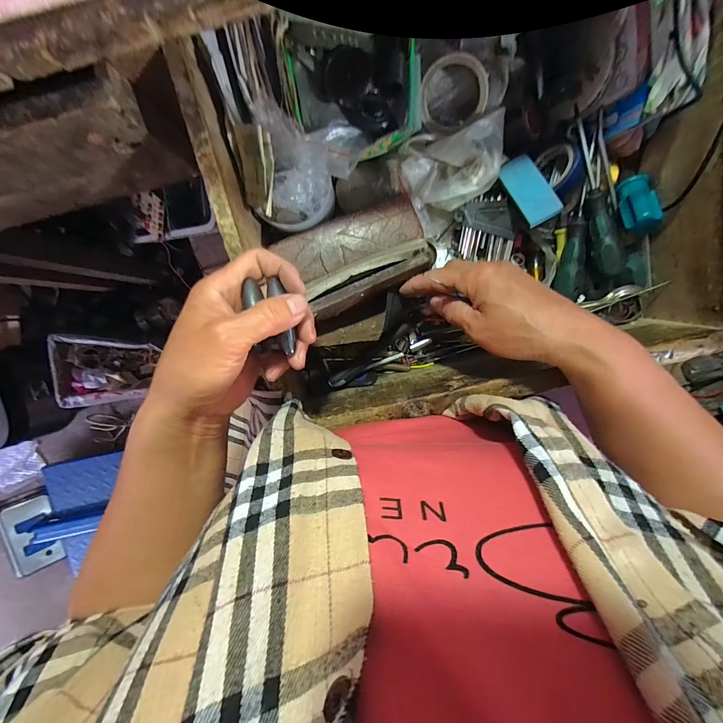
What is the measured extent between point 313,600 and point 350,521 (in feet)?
0.122

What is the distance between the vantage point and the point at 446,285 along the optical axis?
288 mm

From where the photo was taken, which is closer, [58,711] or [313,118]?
[58,711]

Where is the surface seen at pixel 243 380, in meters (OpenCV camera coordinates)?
(-0.087, 0.014, 0.255)

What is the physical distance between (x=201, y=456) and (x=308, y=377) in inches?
6.02

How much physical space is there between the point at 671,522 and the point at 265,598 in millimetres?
204

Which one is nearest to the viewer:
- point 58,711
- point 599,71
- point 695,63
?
point 58,711

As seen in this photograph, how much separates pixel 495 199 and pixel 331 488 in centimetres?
31.2

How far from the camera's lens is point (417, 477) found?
0.203 m

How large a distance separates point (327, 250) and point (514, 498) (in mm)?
259

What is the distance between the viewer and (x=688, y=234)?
296 mm

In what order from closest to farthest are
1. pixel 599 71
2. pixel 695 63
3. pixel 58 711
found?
1. pixel 58 711
2. pixel 695 63
3. pixel 599 71

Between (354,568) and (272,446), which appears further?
(272,446)

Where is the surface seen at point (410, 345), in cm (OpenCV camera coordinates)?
(5.5, -1.8, 39.0)

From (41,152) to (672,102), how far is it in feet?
1.664

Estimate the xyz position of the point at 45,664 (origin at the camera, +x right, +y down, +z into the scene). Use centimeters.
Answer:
(-16.7, 15.9, 18.3)

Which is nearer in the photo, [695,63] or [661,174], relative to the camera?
[695,63]

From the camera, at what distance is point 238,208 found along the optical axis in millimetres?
293

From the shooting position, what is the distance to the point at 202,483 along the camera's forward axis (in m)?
0.255

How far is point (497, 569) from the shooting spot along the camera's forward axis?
0.519ft

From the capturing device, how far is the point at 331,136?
0.307m

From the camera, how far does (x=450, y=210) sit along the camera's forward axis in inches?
13.44

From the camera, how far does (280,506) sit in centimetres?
17.7
